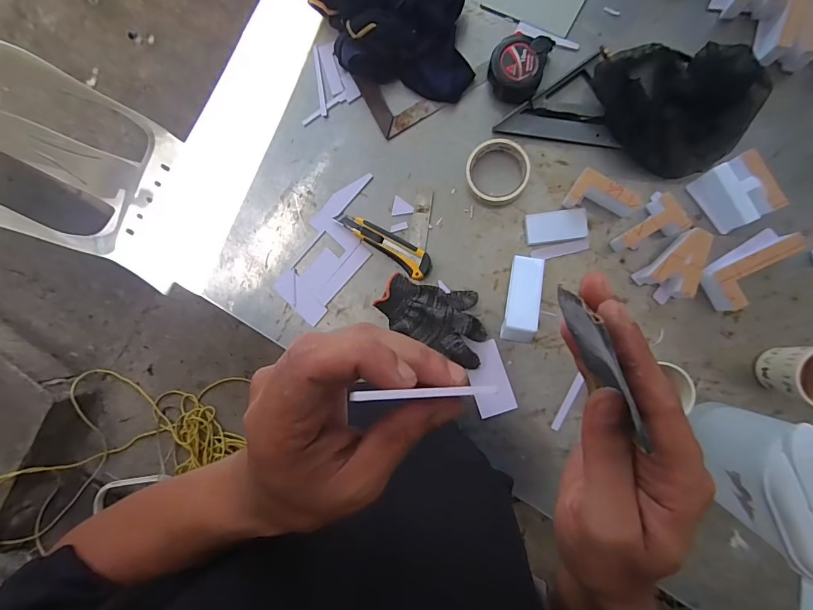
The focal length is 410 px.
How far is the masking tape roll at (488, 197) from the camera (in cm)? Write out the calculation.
Edge pixels: (498, 138), (498, 206)
Actual size across the line of sight ~ 9.9 cm
Apparent size = 206 - 138 = 68 px
Distance = focal length * actual size / apparent size = 410 * 9.9 / 68 = 59.7 cm
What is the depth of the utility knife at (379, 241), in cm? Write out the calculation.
Edge pixels: (344, 214), (427, 276)
Actual size across the line of sight ~ 15.7 cm
Apparent size = sqrt((427 - 344)**2 + (276 - 214)**2) = 104 px
Distance = focal length * actual size / apparent size = 410 * 15.7 / 104 = 61.9 cm
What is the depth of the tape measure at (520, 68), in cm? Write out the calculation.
Edge pixels: (527, 36), (503, 102)
Actual size across the line of sight ~ 10.3 cm
Apparent size = sqrt((527 - 503)**2 + (102 - 36)**2) = 70 px
Distance = focal length * actual size / apparent size = 410 * 10.3 / 70 = 60.3 cm
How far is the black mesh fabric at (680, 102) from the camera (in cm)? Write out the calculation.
Edge pixels: (590, 85), (772, 85)
Actual size across the line of sight ~ 24.9 cm
Apparent size = 772 - 590 = 182 px
Distance = focal length * actual size / apparent size = 410 * 24.9 / 182 = 56.1 cm
